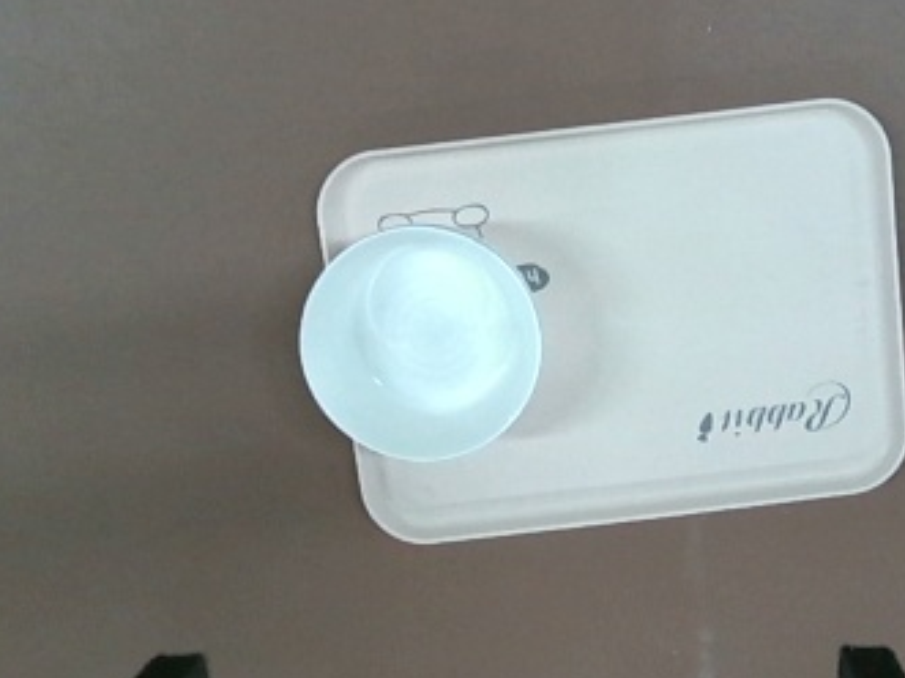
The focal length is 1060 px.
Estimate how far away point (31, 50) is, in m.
0.555
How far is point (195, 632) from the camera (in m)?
0.609
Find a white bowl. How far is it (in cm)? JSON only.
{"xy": [419, 323], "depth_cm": 56.5}
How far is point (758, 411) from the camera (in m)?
0.592
